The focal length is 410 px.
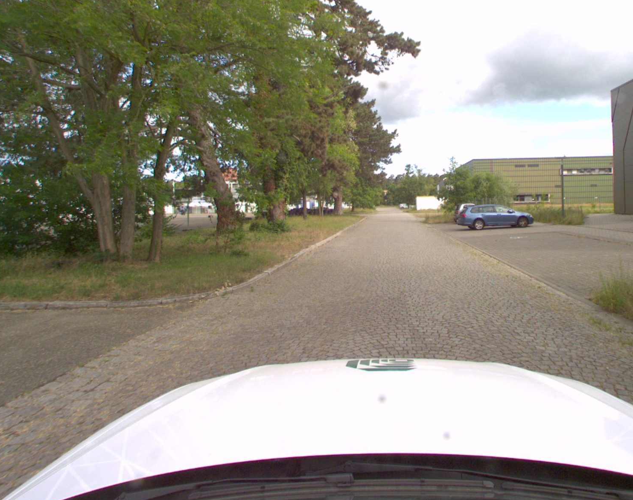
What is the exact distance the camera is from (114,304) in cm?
751

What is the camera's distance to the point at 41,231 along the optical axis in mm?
12115

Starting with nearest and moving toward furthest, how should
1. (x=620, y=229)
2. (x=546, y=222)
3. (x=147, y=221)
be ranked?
(x=147, y=221) < (x=620, y=229) < (x=546, y=222)

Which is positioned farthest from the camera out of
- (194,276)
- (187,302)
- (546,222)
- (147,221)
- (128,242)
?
(546,222)

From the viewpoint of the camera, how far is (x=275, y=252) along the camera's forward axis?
13.1 metres

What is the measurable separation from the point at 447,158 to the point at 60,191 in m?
30.5

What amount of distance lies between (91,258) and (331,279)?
569 cm

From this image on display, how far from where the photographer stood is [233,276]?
919 cm

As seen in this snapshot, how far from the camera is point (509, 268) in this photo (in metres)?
9.80

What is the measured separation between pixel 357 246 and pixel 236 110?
8800 millimetres

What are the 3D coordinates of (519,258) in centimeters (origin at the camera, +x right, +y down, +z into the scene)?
(585, 28, 1125)

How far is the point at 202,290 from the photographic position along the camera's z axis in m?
8.17

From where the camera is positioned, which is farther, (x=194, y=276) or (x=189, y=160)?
(x=194, y=276)

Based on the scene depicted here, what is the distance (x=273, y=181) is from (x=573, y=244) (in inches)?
505

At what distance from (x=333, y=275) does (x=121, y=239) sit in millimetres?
5723

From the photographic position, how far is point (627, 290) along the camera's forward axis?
5575mm

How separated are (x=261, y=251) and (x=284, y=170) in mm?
7367

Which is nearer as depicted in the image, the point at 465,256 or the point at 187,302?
the point at 187,302

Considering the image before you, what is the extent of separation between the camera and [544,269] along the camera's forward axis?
931cm

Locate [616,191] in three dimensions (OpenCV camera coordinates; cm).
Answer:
(2381, -442, 2946)

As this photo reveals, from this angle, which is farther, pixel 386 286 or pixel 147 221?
pixel 147 221

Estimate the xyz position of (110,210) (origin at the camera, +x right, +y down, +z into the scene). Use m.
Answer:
(-4.71, -0.97, 10.43)

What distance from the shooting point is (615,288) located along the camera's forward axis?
5.75 meters
